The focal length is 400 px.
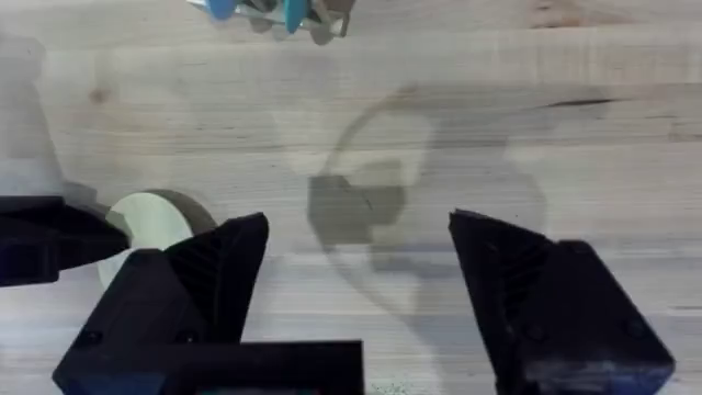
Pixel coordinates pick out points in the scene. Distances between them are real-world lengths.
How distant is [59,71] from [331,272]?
11.59 inches

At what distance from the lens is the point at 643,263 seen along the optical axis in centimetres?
33.3

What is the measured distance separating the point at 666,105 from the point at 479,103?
5.67 inches

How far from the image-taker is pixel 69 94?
350 mm

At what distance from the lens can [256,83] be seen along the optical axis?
337 mm

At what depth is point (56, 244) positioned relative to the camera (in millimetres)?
288

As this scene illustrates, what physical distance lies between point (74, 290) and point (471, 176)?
1.239 feet

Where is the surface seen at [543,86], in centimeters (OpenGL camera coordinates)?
(15.0, 8.4, -32.0)

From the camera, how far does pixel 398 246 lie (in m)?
0.347

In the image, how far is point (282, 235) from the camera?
35.3 cm

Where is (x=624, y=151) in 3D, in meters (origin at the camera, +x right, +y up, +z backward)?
(0.216, 0.032, -0.322)

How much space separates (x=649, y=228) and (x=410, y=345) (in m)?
0.222

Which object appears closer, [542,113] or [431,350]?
[542,113]

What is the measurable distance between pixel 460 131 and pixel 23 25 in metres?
0.383

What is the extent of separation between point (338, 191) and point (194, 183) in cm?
12.7

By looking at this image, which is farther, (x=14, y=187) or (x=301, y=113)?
(x=14, y=187)

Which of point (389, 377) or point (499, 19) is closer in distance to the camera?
point (499, 19)

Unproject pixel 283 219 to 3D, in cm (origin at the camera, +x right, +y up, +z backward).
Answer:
(-6.3, -2.5, -35.1)

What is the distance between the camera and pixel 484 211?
0.337 metres

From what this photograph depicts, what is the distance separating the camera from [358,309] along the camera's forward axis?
0.358 meters

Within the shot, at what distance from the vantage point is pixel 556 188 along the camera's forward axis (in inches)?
12.99
